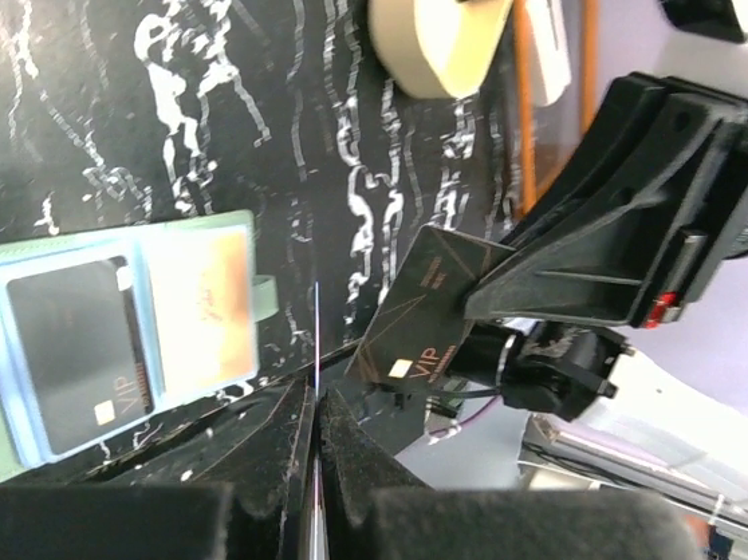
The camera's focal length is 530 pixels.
Question: Setting something down next to the black VIP card at (74,314) but not between the dark card at (417,331) and the black VIP card at (74,314), which side of the black VIP card at (74,314) should it go, right or left?
Answer: Left

Question: To set a cup at the far left of the pair in the image, next to which object should it go, the dark card at (417,331) or the black VIP card at (74,314)?
Answer: The black VIP card

